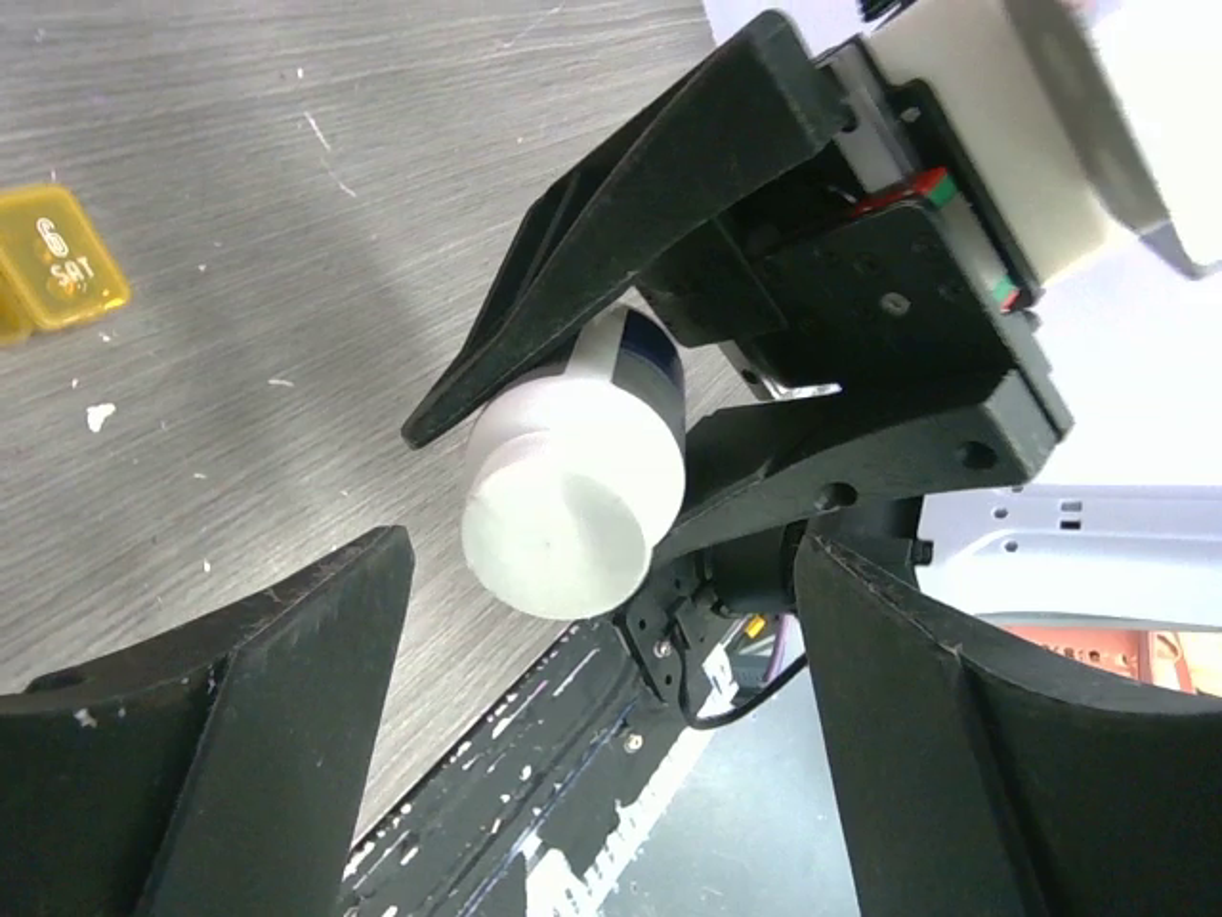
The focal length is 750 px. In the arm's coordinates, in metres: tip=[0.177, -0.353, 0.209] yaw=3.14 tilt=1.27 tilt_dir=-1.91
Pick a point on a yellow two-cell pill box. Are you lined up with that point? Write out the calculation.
Yellow two-cell pill box: at (62, 277)
Where the gripper would land if it went straight down: (600, 547)
Gap right in the picture ≈ -0.070 m
Gap up in the picture ≈ 0.089 m
Picture right, in the arm's axes = (cos(yaw), sin(yaw)) = (cos(3.14), sin(3.14)) = (-1.000, 0.002)
Picture up, in the arm's axes = (-sin(yaw), cos(yaw)) = (-0.002, -1.000)
Move = gap right · picture right + gap up · picture up = -0.070 · (-1.000, 0.002) + 0.089 · (-0.002, -1.000) = (0.070, -0.089) m
Target = tip + move = (0.177, -0.353) + (0.070, -0.089) = (0.247, -0.442) m
Distance to move = √(0.070² + (-0.089)²) = 0.113 m
Lined up (within 0.02 m)? 0.113 ≥ 0.02, so no
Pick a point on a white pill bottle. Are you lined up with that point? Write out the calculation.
White pill bottle: at (575, 453)
Where the gripper would land if it went straight down: (600, 547)
Gap right in the picture ≈ -0.012 m
Gap up in the picture ≈ 0.016 m
Picture right, in the arm's axes = (cos(yaw), sin(yaw)) = (cos(3.14), sin(3.14)) = (-1.000, 0.002)
Picture up, in the arm's axes = (-sin(yaw), cos(yaw)) = (-0.002, -1.000)
Move = gap right · picture right + gap up · picture up = -0.012 · (-1.000, 0.002) + 0.016 · (-0.002, -1.000) = (0.012, -0.016) m
Target = tip + move = (0.177, -0.353) + (0.012, -0.016) = (0.189, -0.369) m
Distance to move = √(0.012² + (-0.016)²) = 0.02000 m
Lined up (within 0.02 m)? 0.02000 ≥ 0.02, so no
